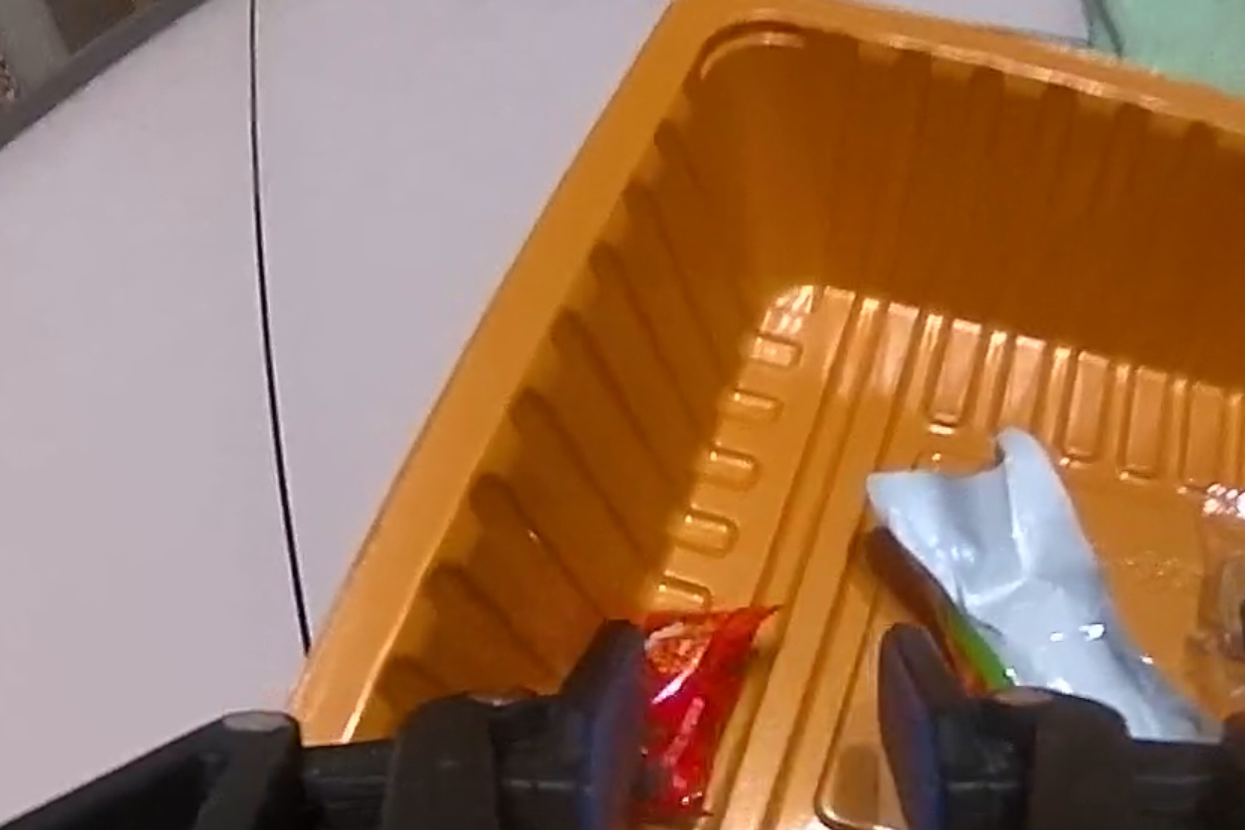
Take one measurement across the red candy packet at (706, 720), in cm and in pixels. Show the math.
Physical size ~ 3.6 cm
Endpoints: (703, 807), (710, 612)
Size in pixels = sqrt((710 - 703)**2 + (807 - 612)**2) = 195 px
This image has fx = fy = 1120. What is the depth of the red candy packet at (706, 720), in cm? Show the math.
Depth = focal length * physical size / size in pixels = 1120 * 3.6 / 195 = 20.7 cm
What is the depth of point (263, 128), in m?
0.307
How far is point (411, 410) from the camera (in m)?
0.252
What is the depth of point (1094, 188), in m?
0.231
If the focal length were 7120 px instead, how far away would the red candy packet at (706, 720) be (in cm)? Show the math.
Depth = focal length * physical size / size in pixels = 7120 * 3.6 / 195 = 131.4 cm
